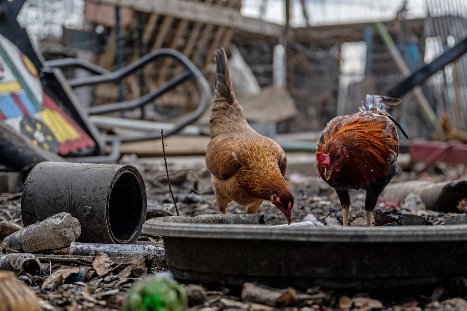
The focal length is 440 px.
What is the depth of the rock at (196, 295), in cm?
180.0
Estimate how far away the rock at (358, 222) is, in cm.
314.3
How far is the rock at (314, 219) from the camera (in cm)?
331.1
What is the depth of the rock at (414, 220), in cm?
243.8
